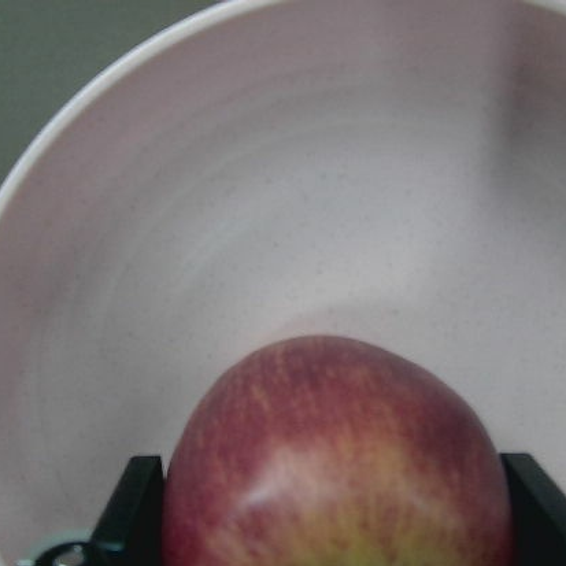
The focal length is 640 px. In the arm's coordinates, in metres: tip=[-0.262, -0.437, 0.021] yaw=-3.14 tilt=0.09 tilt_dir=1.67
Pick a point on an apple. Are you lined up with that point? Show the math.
Apple: at (340, 480)
Going straight down, the gripper lands at: (328, 482)
Gap right in the image: about -0.001 m
Gap up in the image: about 0.029 m
Image right, in the arm's axes = (cos(yaw), sin(yaw)) = (cos(-3.14), sin(-3.14)) = (-1.000, -0.002)
Image up, in the arm's axes = (-sin(yaw), cos(yaw)) = (0.002, -1.000)
Move = gap right * image right + gap up * image up = -0.001 * (-1.000, -0.002) + 0.029 * (0.002, -1.000) = (0.001, -0.029) m
New position = tip + move = (-0.262, -0.437) + (0.001, -0.029) = (-0.261, -0.466) m
Distance to move = sqrt(0.001^2 + (-0.029)^2) = 0.029 m
Lined up (within 0.02 m)? 0.029 >= 0.02, so no
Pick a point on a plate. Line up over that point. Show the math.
Plate: at (245, 206)
Going straight down, the gripper lands at: (328, 482)
Gap right in the image: about -0.019 m
Gap up in the image: about 0.067 m
Image right, in the arm's axes = (cos(yaw), sin(yaw)) = (cos(-3.14), sin(-3.14)) = (-1.000, -0.002)
Image up, in the arm's axes = (-sin(yaw), cos(yaw)) = (0.002, -1.000)
Move = gap right * image right + gap up * image up = -0.019 * (-1.000, -0.002) + 0.067 * (0.002, -1.000) = (0.019, -0.067) m
New position = tip + move = (-0.262, -0.437) + (0.019, -0.067) = (-0.243, -0.504) m
Distance to move = sqrt(0.019^2 + (-0.067)^2) = 0.070 m
Lined up to begin with (within 0.02 m)? 0.070 >= 0.02, so no
